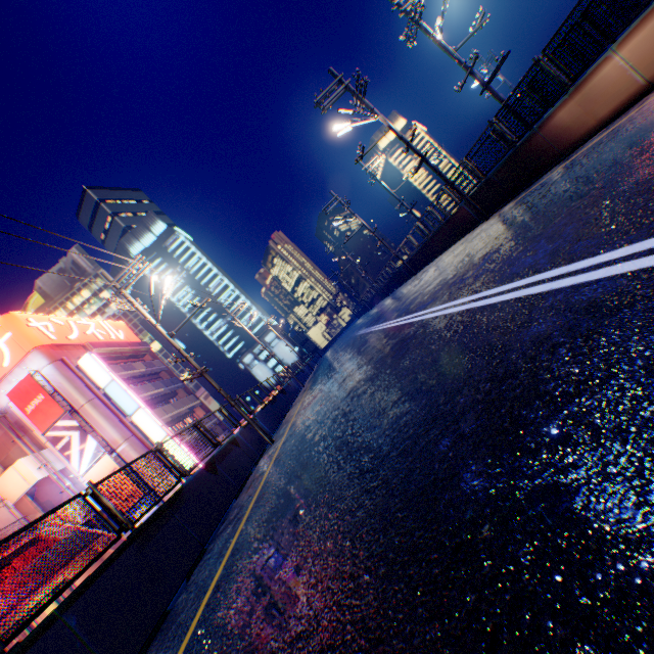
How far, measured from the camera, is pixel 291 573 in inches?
117

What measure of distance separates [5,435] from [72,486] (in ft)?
25.5

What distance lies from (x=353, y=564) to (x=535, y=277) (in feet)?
12.0

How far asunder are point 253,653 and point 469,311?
4.72 metres

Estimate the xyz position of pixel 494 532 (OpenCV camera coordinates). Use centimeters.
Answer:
(82, 101, 161)

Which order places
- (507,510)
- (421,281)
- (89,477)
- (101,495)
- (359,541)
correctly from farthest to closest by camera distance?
(89,477) → (421,281) → (101,495) → (359,541) → (507,510)

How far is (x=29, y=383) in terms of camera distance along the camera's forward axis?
26.2 m

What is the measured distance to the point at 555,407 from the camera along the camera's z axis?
1.95 metres

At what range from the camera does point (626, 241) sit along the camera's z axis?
2840 millimetres

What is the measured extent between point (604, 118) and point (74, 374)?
35932 millimetres

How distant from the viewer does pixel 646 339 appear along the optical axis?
70.8 inches

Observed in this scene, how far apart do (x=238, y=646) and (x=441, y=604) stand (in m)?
2.21

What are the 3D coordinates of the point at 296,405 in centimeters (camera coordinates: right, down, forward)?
(-176, 456, 1906)

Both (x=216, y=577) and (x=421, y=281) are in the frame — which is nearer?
(x=216, y=577)

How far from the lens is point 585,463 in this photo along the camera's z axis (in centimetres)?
151

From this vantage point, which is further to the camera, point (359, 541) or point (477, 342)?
point (477, 342)

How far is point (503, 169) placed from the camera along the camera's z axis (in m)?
12.3

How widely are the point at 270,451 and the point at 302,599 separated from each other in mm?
9710

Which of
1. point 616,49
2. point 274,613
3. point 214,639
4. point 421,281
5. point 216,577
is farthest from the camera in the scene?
point 421,281

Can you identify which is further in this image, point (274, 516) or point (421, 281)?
point (421, 281)

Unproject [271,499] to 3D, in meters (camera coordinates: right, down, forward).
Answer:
(-1.00, 3.09, 5.88)

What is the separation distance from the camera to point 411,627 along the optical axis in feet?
5.12

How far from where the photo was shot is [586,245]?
3.49 metres
